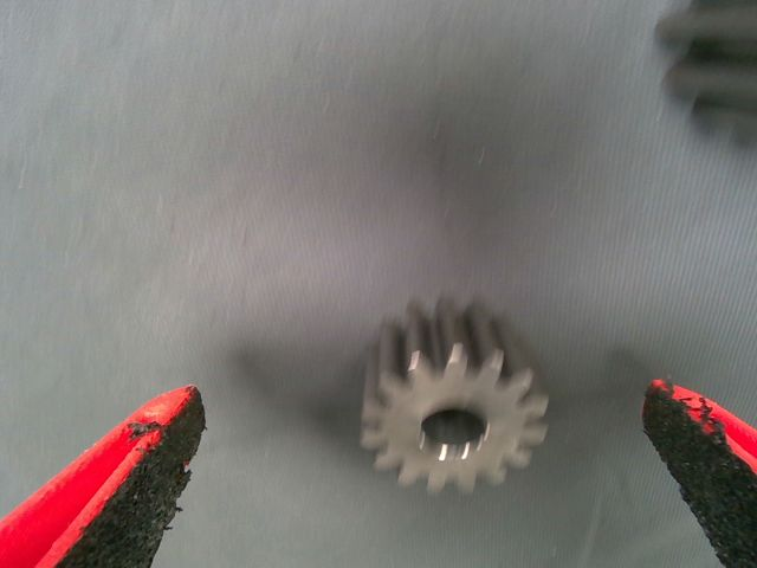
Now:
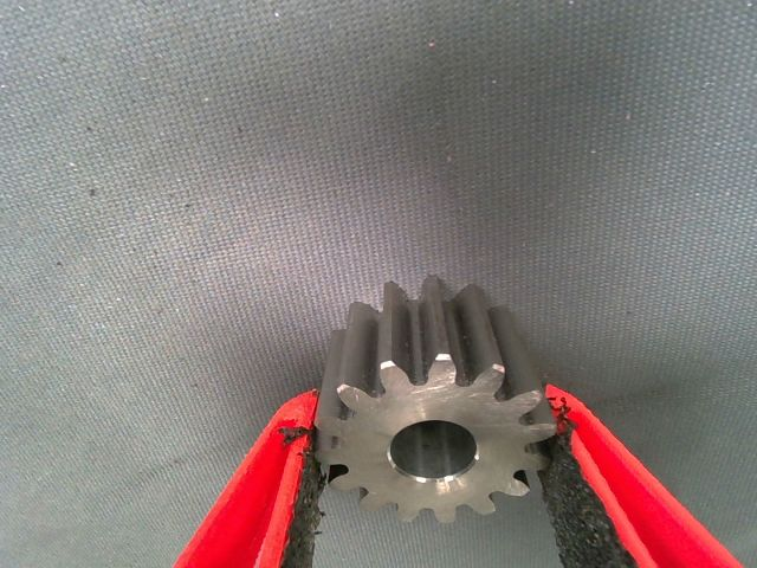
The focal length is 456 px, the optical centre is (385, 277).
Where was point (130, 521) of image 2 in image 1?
hidden
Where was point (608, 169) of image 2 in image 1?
[579, 210]
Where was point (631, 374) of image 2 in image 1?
[601, 377]
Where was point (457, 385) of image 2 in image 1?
[467, 379]
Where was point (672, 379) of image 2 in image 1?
[635, 381]
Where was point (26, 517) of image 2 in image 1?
hidden
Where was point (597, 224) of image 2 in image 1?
[572, 252]
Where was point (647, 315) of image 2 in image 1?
[613, 327]
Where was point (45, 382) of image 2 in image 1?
[106, 379]
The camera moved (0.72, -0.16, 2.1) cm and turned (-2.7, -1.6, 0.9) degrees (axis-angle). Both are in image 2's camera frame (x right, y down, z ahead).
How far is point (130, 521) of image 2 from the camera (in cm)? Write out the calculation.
Match in image 1: hidden, so can't triangulate
Depth ≈ 13.2 cm
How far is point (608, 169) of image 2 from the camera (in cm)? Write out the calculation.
Match in image 1: (579, 210)
Lens distortion: small
Corrected for the turn = (579, 210) rotated by (2.7, 1.6, -0.9) degrees = (595, 184)
Parallax in y = 184 − 169 = 15 px
Pixels from centre = 184 − 277 = -93 px
Depth = (focal length × move down − pixels from centre × move ahead) / parallax = (456 × (-0.16) − (-93) × 2.1) / 15 = (-72.96 − (-195.3)) / 15 = 122.34 / 15 = 8.2 cm
